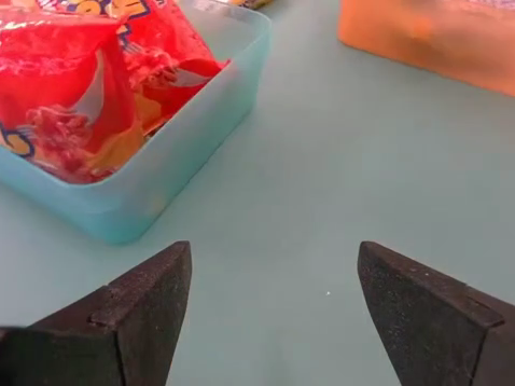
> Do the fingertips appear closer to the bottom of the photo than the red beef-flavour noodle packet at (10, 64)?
Yes.
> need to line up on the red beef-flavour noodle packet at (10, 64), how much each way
Left 11.4 centimeters, up 5.8 centimeters.
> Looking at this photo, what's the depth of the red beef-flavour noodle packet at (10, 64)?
About 15.3 centimeters.
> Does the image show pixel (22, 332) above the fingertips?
No.
